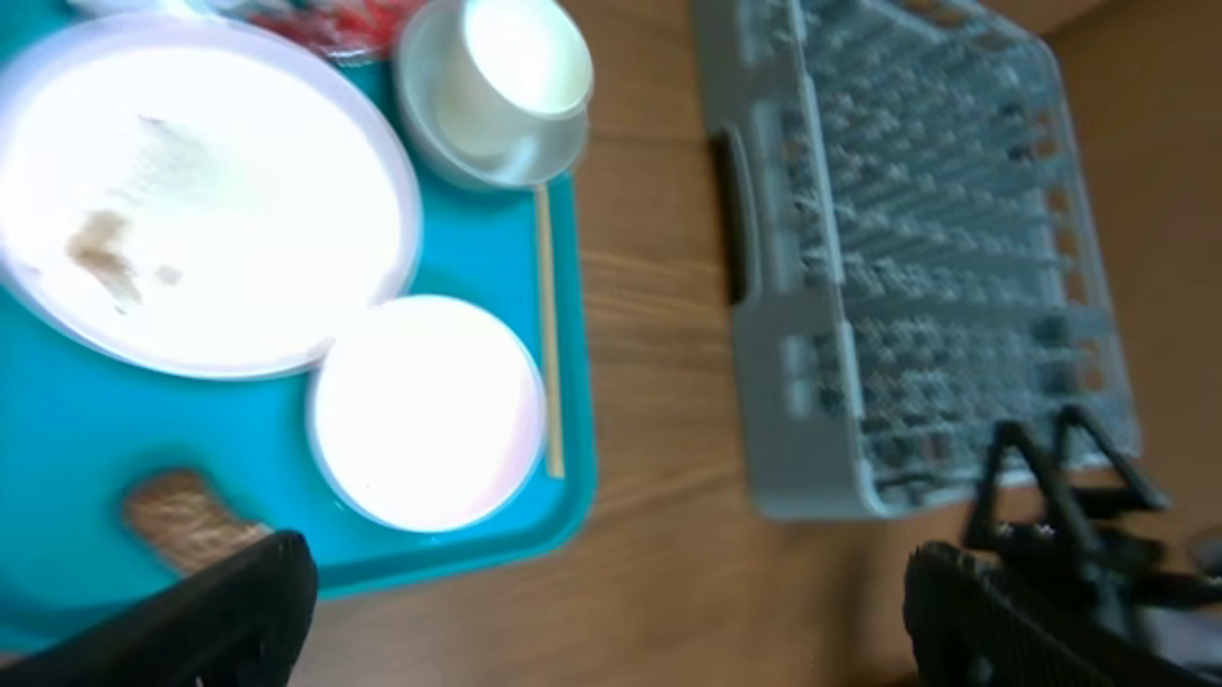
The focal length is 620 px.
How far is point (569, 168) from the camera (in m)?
0.429
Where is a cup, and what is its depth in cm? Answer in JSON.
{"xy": [516, 86], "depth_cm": 32.9}
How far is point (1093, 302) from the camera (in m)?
0.709
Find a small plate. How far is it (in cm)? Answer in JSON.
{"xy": [548, 149], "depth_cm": 37.7}
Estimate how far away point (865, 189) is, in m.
0.558
